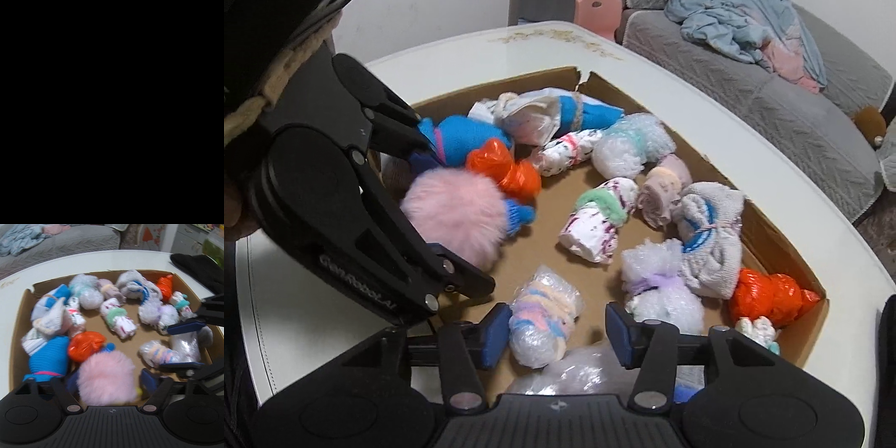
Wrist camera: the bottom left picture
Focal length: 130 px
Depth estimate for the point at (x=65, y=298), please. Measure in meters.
0.207 metres
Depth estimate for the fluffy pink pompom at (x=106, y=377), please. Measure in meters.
0.119 metres
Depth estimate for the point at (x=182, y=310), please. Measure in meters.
0.219 metres
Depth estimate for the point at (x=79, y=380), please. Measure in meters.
0.122 metres
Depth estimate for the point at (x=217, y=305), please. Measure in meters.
0.116 metres
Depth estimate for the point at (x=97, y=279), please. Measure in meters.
0.237 metres
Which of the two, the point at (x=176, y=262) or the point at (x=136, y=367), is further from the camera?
the point at (x=176, y=262)
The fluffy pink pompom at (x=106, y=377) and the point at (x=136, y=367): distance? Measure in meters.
0.072 metres
